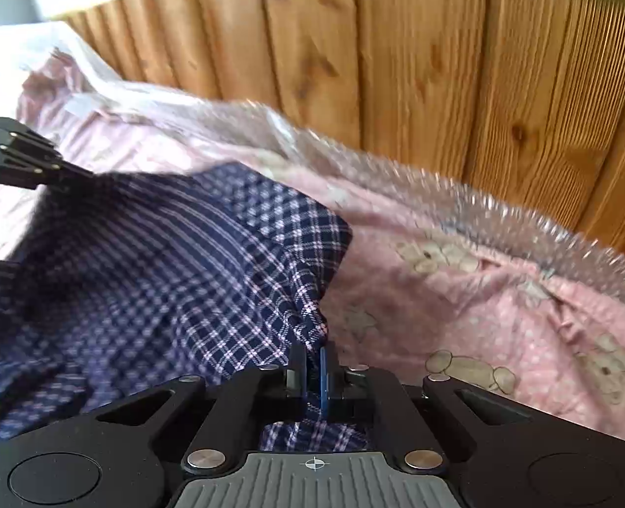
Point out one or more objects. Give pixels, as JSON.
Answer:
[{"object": "pink quilt", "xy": [533, 313]}]

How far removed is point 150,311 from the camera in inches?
9.20

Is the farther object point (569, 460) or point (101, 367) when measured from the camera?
point (101, 367)

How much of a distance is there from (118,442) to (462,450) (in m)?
0.07

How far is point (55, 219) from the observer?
0.28 meters

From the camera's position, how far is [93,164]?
393mm

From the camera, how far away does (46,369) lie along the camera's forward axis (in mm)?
203

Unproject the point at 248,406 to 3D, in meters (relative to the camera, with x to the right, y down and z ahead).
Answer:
(-0.014, 0.034, 0.076)

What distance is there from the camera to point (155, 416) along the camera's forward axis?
0.223 ft

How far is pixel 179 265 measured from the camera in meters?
0.25

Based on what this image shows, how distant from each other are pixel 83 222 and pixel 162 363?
0.17m

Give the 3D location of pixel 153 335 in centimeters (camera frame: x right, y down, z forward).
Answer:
(-10.5, 5.2, 22.3)

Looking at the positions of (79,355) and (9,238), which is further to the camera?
(9,238)

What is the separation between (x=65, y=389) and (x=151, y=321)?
8.1 centimetres

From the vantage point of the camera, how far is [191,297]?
23.4 cm

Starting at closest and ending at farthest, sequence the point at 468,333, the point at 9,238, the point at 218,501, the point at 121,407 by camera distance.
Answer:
the point at 218,501 → the point at 121,407 → the point at 468,333 → the point at 9,238

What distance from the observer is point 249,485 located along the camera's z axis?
5.0cm

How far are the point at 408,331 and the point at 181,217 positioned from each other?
19.0 cm
